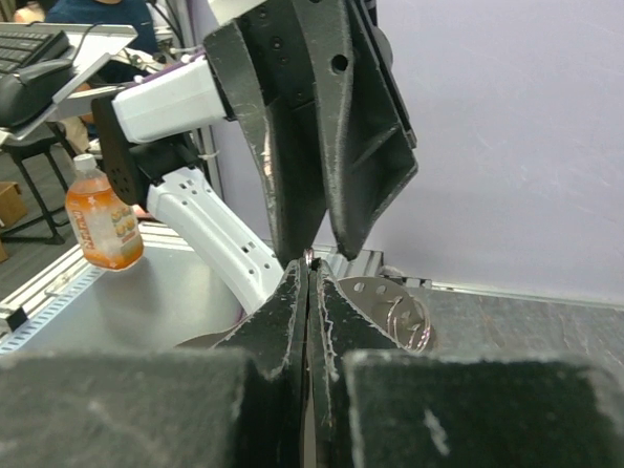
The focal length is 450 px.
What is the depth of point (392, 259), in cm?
79.4
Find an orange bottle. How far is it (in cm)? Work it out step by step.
Pixel: (102, 215)
Opposite edges: (76, 157), (123, 268)
Span in the image = √((123 - 76)² + (268 - 157)²) = 121 px
True span ≈ 20.0 cm
Distance from the camera = focal length × true span / span in the image = 450 × 20.0 / 121 = 74.4 cm
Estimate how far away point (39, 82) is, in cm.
45.1
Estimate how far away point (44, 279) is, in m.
0.786
